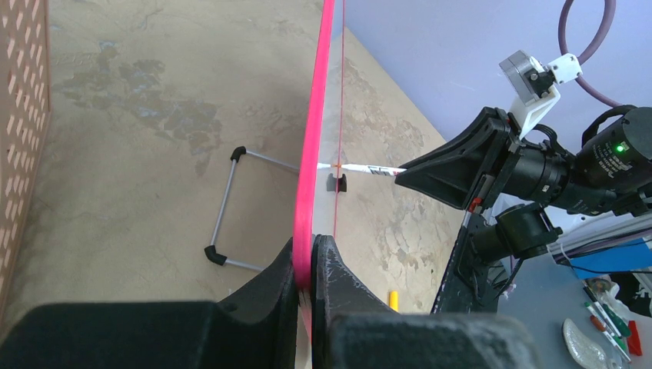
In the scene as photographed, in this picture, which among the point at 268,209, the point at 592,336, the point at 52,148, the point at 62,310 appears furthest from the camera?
the point at 592,336

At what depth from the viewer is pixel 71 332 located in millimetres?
34

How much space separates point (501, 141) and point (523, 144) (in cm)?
1.9

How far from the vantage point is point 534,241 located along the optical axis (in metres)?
0.53

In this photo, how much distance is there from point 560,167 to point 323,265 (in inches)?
12.68

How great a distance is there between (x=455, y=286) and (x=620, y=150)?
1.183 ft

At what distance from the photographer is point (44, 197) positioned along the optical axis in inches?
11.41

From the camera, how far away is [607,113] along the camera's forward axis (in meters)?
0.30

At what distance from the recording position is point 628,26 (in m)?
0.59

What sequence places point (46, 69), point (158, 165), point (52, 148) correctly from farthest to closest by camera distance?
point (158, 165) → point (52, 148) → point (46, 69)

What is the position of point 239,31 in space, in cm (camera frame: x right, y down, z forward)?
(-15.3, -26.2, 55.1)

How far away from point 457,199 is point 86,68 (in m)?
0.44

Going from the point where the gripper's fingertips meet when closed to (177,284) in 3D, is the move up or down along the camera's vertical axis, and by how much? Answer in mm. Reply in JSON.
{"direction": "down", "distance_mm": 69}

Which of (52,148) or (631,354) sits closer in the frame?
(52,148)

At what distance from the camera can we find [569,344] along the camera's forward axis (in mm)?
660

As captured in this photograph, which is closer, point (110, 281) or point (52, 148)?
point (110, 281)

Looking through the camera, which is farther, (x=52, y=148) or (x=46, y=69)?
(x=52, y=148)

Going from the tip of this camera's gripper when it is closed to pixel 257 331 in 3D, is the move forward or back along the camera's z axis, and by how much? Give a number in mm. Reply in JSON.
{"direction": "back", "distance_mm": 98}

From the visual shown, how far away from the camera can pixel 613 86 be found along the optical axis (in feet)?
2.12

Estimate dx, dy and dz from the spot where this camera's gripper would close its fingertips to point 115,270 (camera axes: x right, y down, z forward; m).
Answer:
(-0.186, 0.050, 0.147)

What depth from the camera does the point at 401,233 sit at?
556 millimetres

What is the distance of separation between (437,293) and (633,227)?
0.52 m

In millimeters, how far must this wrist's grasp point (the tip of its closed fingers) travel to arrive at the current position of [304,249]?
42

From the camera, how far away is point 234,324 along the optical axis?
0.142 ft

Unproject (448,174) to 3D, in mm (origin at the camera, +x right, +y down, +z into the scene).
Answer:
(128, -15, 359)

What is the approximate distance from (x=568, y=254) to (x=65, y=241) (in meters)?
1.01

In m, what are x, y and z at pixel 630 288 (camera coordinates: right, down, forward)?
(0.744, 0.251, 0.813)
